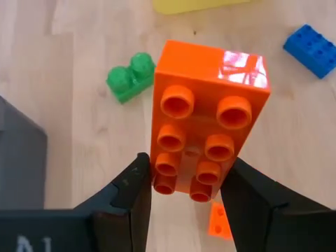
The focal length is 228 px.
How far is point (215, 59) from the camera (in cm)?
6.4
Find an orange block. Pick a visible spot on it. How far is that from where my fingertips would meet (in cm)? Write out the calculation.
Where the fingertips would meet: at (185, 168), depth ≈ 11.0 cm
Orange block: at (208, 118), depth ≈ 6.6 cm
Ahead = object depth − fingertip depth = 6.6 − 11.0 = -4.4 cm
Right of the fingertips ≈ 0.3 cm
Down from the fingertips ≈ -2.2 cm
Distance = √(ahead² + right² + down²) = √((-4.4)² + 0.3² + (-2.2)²) = 4.9 cm
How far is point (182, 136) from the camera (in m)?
0.070
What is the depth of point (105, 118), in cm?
28.7
